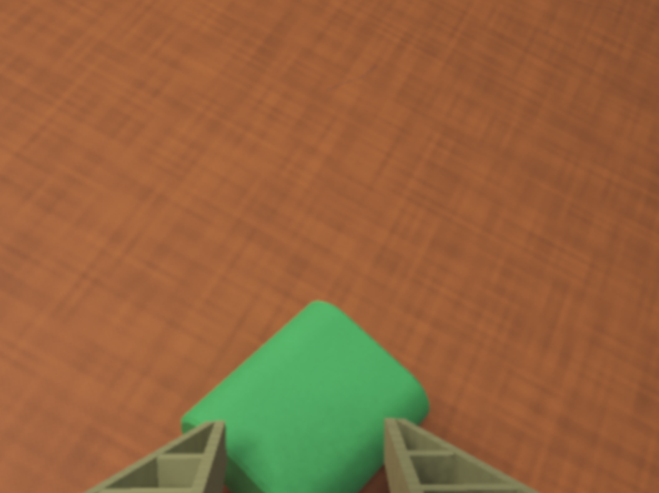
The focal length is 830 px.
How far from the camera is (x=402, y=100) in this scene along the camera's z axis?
0.268 meters

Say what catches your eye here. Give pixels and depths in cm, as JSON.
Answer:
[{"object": "plug", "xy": [306, 428], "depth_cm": 18.1}]

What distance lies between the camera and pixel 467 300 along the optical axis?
233 mm

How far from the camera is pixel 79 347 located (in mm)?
198

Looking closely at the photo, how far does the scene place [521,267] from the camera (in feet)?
0.800

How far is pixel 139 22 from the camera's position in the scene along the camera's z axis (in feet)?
0.850
